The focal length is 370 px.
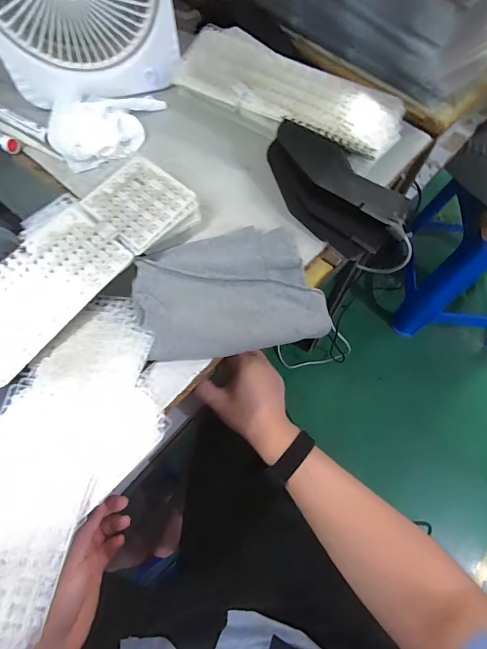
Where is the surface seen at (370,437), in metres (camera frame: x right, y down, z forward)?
(0.449, 0.399, 1.290)

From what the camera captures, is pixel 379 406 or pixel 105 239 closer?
pixel 105 239

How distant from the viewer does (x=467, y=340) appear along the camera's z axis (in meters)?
1.296

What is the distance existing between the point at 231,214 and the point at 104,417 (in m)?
0.237

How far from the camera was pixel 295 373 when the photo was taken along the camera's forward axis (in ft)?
4.607

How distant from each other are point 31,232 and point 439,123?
47.6 cm

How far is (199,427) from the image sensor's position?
24.95 inches

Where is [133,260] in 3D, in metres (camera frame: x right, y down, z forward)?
(-0.102, -0.060, 0.340)

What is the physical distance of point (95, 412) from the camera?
0.292 m

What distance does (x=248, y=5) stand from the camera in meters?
0.485

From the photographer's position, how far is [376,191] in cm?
35.3

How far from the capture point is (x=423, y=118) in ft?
1.482

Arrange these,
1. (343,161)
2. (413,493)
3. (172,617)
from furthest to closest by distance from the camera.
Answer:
(413,493) > (172,617) > (343,161)

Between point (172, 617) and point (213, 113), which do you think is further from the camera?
point (172, 617)

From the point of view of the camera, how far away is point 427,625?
310 mm

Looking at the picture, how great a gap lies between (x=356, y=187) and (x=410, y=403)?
1.039 meters

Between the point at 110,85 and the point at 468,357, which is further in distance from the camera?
the point at 468,357

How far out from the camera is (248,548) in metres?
0.561

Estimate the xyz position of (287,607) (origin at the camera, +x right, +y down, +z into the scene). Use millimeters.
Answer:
(63, 399, 515)

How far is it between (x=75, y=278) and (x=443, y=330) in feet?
4.426

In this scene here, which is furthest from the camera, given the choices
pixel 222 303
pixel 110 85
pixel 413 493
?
pixel 413 493

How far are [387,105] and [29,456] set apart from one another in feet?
1.547

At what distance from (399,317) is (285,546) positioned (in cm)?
93.3
